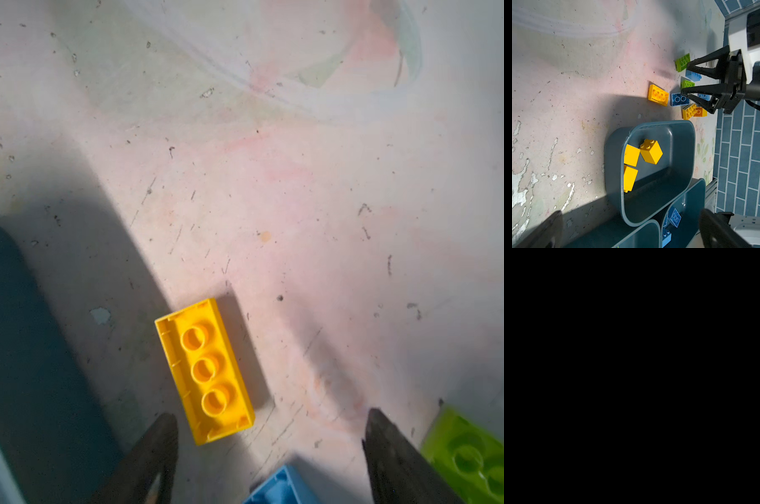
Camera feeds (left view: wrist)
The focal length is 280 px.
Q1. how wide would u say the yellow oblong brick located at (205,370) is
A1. Roughly 0.035m.

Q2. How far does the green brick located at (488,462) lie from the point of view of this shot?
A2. Roughly 0.132m.

